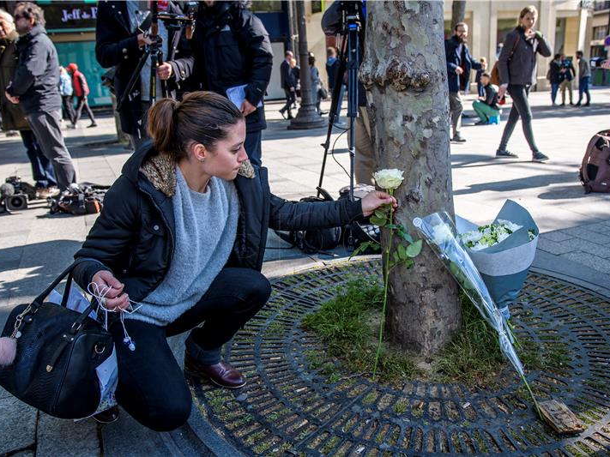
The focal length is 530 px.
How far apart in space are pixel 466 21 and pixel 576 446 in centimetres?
2766

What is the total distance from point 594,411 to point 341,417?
102cm

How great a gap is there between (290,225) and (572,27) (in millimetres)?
31073

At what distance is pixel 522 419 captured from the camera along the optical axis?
2.11 meters

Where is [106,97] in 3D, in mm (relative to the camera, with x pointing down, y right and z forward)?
(-5691, -8592, 23144)

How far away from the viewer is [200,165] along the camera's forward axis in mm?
2244

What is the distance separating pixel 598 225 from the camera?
4400 millimetres

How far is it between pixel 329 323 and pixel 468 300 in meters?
0.72

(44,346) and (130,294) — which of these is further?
(130,294)

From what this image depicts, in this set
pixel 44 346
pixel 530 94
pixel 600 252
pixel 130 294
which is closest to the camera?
pixel 44 346

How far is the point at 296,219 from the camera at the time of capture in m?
2.50

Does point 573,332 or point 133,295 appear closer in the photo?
point 133,295

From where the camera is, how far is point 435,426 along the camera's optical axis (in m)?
2.09

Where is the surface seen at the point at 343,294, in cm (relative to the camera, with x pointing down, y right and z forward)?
(40, 24, 325)

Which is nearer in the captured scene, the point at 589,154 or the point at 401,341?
the point at 401,341

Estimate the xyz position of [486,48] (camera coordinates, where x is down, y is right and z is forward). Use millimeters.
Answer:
(-8778, 8862, 25933)

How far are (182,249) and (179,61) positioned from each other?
8.21 feet

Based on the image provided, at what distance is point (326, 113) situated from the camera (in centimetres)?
1714

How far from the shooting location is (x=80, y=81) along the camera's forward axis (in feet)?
52.7

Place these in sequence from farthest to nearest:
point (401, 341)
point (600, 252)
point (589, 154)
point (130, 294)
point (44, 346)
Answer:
point (589, 154) → point (600, 252) → point (401, 341) → point (130, 294) → point (44, 346)

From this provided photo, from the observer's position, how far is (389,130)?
245cm

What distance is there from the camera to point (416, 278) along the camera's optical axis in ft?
8.19

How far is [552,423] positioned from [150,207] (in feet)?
5.85
